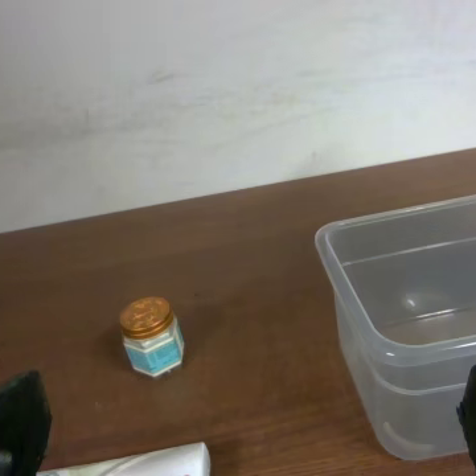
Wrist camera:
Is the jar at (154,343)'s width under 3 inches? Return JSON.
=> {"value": true}
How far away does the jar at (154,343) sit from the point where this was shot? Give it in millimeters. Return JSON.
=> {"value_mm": 315}
